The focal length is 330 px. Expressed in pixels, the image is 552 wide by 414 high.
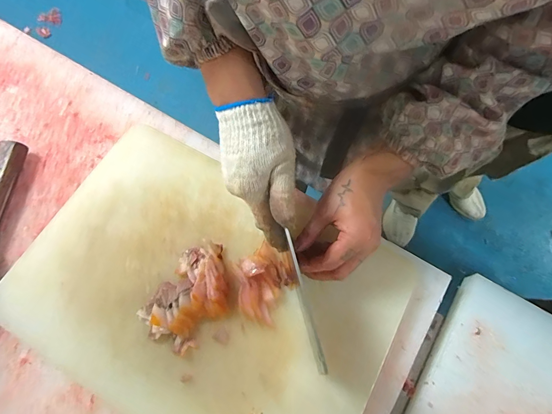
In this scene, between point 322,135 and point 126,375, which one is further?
point 322,135

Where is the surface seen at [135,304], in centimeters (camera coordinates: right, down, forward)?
(-17.3, 12.0, 41.1)

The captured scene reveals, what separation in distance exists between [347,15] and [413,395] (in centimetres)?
43.1

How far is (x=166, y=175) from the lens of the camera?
47.5 cm

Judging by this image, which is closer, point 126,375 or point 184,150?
point 126,375

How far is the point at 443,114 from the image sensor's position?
324mm

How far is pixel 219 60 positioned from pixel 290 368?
1.111 feet

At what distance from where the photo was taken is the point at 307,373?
0.379 m

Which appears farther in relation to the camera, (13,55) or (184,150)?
(13,55)

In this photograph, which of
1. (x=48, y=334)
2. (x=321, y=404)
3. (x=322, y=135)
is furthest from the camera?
(x=322, y=135)

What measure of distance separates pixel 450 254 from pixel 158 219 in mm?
1232

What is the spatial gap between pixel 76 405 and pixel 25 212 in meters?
0.274

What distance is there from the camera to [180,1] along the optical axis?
0.924ft

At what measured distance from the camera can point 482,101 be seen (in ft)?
1.028

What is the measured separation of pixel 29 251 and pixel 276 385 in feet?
1.180

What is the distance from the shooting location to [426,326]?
41.6cm

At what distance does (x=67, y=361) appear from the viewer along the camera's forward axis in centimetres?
39.6

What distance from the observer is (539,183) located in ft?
4.816

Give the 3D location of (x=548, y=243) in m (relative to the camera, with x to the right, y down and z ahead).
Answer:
(1.088, 0.147, 1.332)

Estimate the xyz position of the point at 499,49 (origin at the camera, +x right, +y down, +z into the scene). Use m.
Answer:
(0.203, -0.143, 0.303)

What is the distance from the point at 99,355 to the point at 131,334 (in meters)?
0.044

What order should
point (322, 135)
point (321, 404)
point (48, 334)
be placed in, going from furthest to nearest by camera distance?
point (322, 135) → point (48, 334) → point (321, 404)

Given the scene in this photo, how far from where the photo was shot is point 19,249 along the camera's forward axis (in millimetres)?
468
